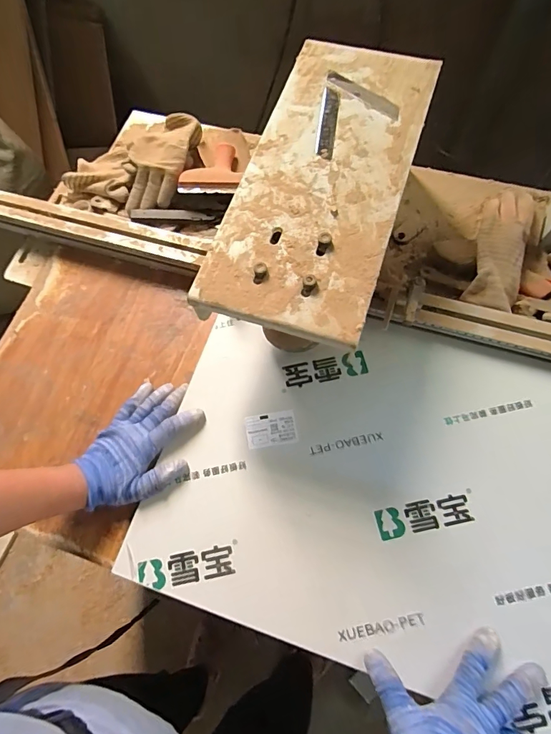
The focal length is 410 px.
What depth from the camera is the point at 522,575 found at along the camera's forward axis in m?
0.428

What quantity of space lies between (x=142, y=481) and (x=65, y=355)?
0.739ft

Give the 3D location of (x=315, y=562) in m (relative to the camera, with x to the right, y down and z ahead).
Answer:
(0.044, 0.214, 0.448)

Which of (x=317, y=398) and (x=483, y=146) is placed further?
(x=483, y=146)

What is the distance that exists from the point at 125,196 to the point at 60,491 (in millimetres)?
443

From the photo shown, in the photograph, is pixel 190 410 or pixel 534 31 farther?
pixel 534 31

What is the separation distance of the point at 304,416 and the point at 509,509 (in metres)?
0.246

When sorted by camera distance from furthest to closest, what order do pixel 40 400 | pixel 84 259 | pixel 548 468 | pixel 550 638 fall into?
pixel 84 259 → pixel 40 400 → pixel 548 468 → pixel 550 638

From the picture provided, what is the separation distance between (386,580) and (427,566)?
1.82 inches

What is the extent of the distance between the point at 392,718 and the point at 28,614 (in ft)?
4.014

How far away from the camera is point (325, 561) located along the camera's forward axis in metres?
0.448

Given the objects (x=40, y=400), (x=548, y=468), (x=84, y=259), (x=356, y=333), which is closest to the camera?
(x=356, y=333)

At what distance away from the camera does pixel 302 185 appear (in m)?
0.406

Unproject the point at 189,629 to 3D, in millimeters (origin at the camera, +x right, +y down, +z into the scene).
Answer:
(-233, 707, 1104)

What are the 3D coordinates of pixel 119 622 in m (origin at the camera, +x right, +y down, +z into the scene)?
(-0.428, 0.700, 1.120)

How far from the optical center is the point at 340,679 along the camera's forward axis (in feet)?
3.551

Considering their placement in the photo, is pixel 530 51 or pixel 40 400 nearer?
pixel 40 400

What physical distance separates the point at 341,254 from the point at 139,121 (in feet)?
1.857

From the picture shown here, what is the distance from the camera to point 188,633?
1.093 m

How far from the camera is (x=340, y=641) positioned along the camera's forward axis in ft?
1.363

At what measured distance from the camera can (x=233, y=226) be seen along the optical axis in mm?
393

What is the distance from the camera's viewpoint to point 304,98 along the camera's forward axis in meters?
0.451

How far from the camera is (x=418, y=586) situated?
1.413 feet
